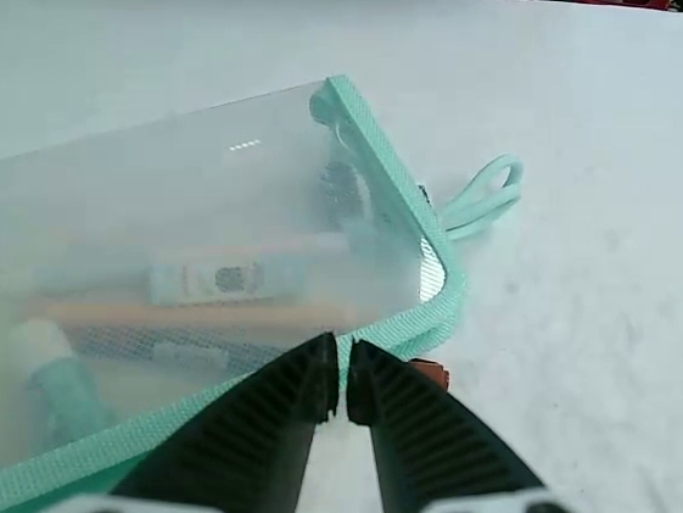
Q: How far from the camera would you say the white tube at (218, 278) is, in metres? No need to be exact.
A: approximately 0.23 metres
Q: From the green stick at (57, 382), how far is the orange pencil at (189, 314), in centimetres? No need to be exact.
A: approximately 5 centimetres
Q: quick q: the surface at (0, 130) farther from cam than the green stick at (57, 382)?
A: yes
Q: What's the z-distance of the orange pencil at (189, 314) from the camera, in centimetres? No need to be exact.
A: approximately 22 centimetres
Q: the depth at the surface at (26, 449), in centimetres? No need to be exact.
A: approximately 19 centimetres
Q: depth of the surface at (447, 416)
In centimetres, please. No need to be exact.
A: approximately 11 centimetres
